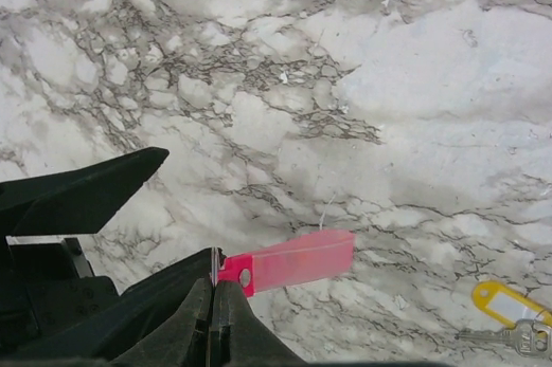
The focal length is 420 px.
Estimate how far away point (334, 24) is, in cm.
30.3
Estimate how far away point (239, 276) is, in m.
0.179
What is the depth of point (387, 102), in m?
0.292
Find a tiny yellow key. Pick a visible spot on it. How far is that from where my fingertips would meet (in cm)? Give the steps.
Where the fingertips would meet: at (216, 286), depth ≈ 14.9 cm
Tiny yellow key: at (496, 299), depth ≈ 27.3 cm
Forward = object depth − fingertip depth = 27.3 − 14.9 = 12.4 cm
Right of the fingertips ≈ 17.9 cm
Down from the fingertips ≈ 2.4 cm
Distance = √(forward² + right² + down²) = √(12.4² + 17.9² + 2.4²) = 21.9 cm
